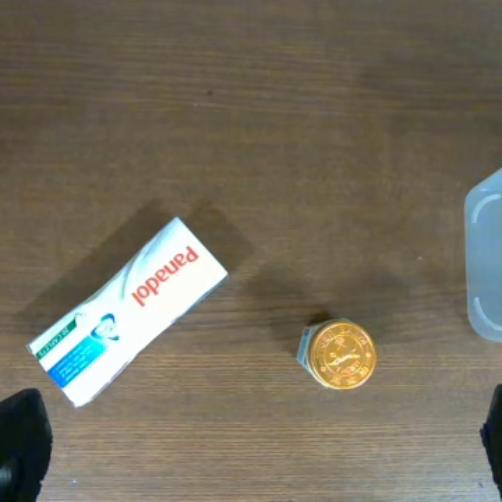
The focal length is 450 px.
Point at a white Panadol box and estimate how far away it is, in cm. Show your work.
Location: (89, 346)
Edge pixels: (52, 379), (203, 247)
Apparent span = √((203 - 52)² + (379 - 247)²) = 201 px
Physical span ≈ 11.9 cm
Depth = focal length × physical span / apparent span = 450 × 11.9 / 201 = 26.6 cm
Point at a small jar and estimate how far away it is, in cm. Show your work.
Location: (336, 349)
Edge pixels: (313, 376), (362, 328)
Apparent span = √((362 - 313)² + (376 - 328)²) = 69 px
Physical span ≈ 4.0 cm
Depth = focal length × physical span / apparent span = 450 × 4.0 / 69 = 26.1 cm
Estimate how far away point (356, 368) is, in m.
0.261
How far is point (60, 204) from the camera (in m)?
0.318
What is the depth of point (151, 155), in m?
0.329
